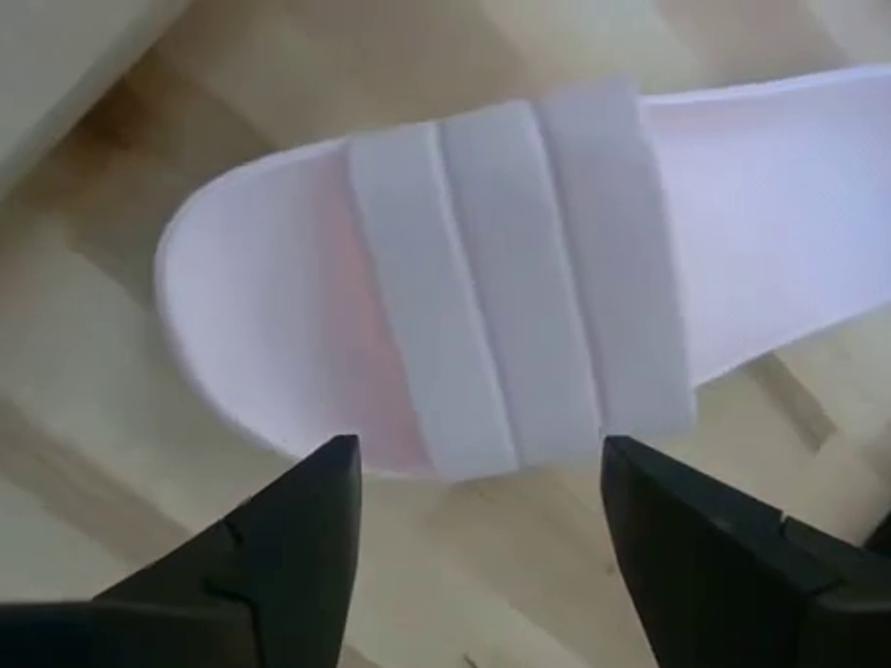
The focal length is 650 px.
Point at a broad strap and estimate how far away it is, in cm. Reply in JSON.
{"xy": [508, 190], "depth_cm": 16.1}
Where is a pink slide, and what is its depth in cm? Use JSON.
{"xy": [465, 287], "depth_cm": 16.7}
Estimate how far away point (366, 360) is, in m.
0.198
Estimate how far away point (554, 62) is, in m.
0.211
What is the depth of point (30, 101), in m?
0.137
